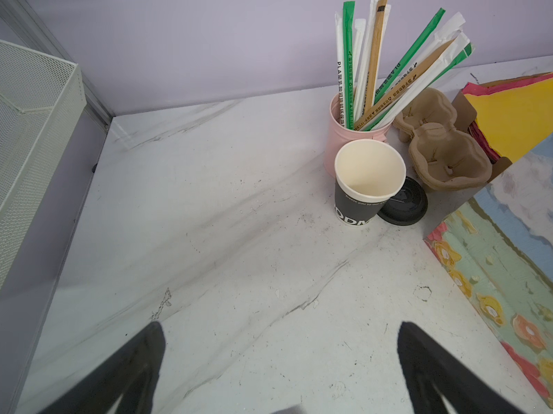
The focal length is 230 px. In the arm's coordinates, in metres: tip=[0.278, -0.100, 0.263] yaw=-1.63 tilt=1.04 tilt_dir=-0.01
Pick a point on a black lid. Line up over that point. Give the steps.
Black lid: pixel (403, 210)
Going straight down, the gripper lands at: (295, 355)
Gap right in the image ≈ 0.179 m
Gap up in the image ≈ 0.182 m
Image right, in the arm's axes = (cos(yaw), sin(yaw)) = (cos(-1.63), sin(-1.63)) = (-0.059, -0.998)
Image up, in the arm's axes = (-sin(yaw), cos(yaw)) = (0.998, -0.059)
Move = gap right · image right + gap up · image up = 0.179 · (-0.059, -0.998) + 0.182 · (0.998, -0.059) = (0.171, -0.189) m
Goal = tip + move = (0.278, -0.100) + (0.171, -0.189) = (0.449, -0.289) m
Length of the move = √(0.171² + (-0.189)²) = 0.255 m
Lined up already (within 0.02 m)? 0.255 ≥ 0.02, so no
